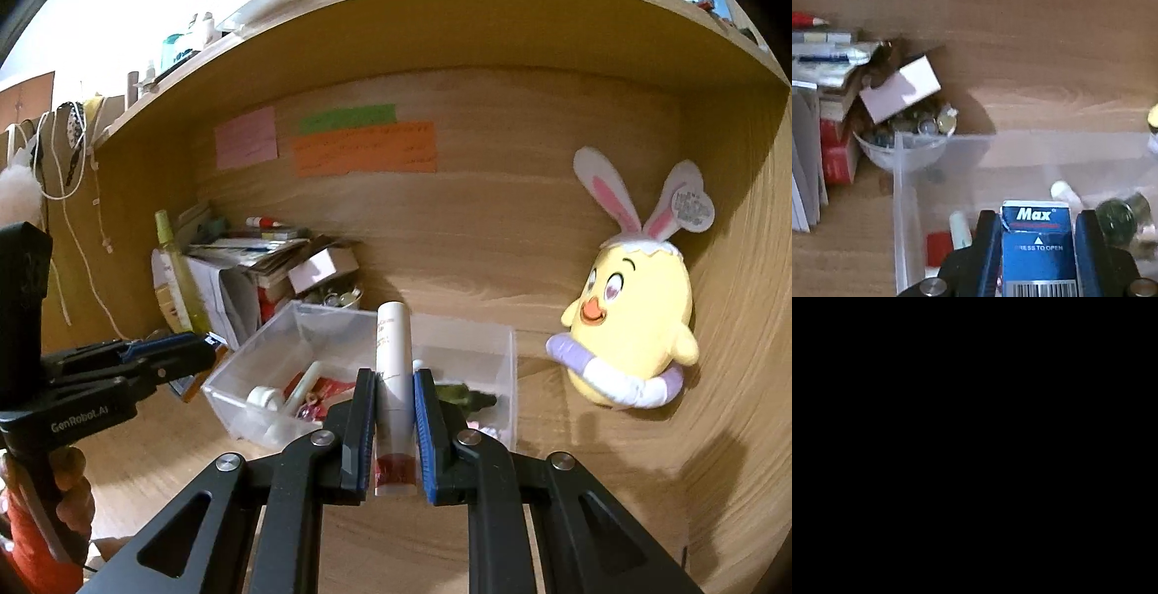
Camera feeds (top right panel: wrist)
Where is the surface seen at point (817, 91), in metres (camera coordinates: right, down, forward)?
(-0.119, -0.040, 0.240)

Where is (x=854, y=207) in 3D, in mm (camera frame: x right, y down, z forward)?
(-117, 57, 322)

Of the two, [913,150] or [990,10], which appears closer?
[913,150]

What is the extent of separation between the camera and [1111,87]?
0.430m

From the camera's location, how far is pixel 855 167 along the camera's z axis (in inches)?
13.64

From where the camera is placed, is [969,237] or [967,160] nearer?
[969,237]

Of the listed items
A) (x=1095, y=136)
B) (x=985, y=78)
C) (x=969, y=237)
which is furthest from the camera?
(x=985, y=78)

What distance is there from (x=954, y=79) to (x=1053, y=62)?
0.390 ft

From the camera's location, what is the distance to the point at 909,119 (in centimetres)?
34.0

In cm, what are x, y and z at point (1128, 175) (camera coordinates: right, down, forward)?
(17.0, 3.2, 36.3)

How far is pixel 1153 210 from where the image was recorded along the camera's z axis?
1.088ft

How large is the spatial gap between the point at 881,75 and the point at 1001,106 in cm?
17.2

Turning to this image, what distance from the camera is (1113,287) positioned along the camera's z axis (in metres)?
0.077

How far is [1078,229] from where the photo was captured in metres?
0.111

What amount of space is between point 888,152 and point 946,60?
13.2cm

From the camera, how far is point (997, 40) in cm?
37.9

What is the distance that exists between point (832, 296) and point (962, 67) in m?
0.274

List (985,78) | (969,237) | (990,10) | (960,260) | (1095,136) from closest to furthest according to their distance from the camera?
1. (960,260)
2. (969,237)
3. (1095,136)
4. (990,10)
5. (985,78)

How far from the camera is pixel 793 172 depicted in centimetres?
24.6

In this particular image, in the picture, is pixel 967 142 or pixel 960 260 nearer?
pixel 960 260

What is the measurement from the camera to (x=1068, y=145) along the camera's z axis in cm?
32.3

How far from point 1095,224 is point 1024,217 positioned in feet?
0.101

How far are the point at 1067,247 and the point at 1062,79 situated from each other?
328 millimetres
